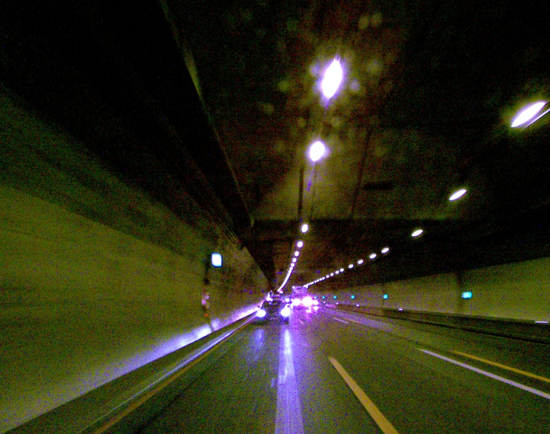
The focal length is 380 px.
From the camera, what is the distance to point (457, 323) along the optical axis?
50.8 ft

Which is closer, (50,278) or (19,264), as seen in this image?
(19,264)

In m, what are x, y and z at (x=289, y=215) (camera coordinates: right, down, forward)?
(0.69, -0.04, 17.66)

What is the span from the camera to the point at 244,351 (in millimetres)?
11606

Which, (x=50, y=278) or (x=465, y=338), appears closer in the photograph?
(x=50, y=278)

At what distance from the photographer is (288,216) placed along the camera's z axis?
18665 millimetres

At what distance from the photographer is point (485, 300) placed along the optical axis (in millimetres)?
22381

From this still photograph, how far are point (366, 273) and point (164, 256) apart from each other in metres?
42.8

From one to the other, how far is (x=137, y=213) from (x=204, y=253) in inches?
287

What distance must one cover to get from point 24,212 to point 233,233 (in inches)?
529

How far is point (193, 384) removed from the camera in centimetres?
718

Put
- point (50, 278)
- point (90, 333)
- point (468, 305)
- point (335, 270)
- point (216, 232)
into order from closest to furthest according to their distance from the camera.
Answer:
point (50, 278), point (90, 333), point (216, 232), point (468, 305), point (335, 270)

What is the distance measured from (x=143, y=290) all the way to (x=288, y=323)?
49.8ft

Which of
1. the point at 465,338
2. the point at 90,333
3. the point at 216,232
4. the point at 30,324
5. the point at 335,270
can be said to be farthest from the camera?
the point at 335,270

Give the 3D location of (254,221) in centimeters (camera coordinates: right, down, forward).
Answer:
(-95, 25, 1890)

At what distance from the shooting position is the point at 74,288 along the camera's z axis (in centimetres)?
657

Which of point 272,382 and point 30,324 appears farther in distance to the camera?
point 272,382

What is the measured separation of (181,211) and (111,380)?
5.42 metres

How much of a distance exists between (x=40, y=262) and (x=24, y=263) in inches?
13.7

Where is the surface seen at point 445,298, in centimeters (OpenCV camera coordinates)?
(1285, 601, 2780)

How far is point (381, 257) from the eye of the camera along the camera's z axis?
34589 mm

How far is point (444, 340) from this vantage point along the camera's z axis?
12102 millimetres

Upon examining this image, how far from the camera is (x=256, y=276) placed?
4218cm
